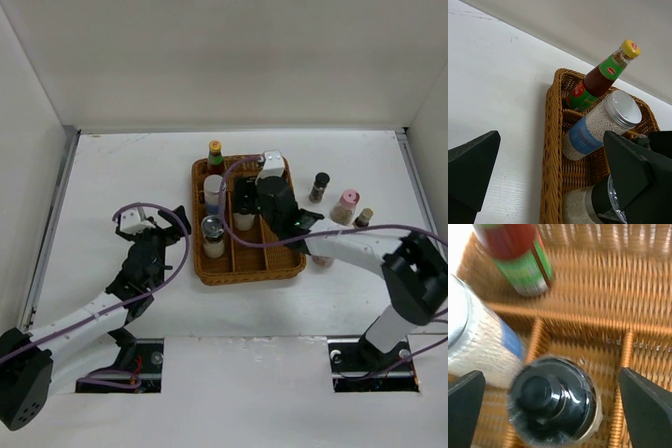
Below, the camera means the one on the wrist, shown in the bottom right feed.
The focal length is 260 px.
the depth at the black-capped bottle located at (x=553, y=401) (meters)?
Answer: 0.144m from the camera.
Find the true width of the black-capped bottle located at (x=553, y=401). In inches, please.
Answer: Looks like 2.3in.
